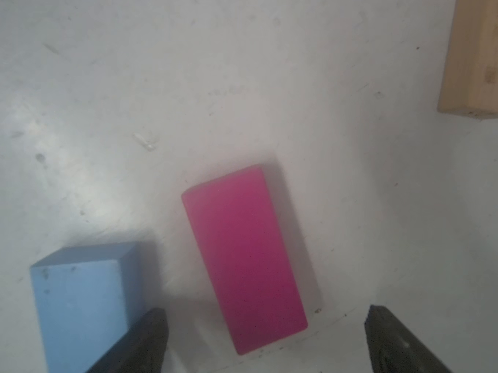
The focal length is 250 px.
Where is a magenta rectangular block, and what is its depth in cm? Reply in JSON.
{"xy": [228, 204], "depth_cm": 8.6}
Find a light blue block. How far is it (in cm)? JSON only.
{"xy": [86, 282], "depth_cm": 7.8}
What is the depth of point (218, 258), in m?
0.089
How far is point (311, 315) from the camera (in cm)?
10.7
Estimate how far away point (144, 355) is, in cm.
7.9
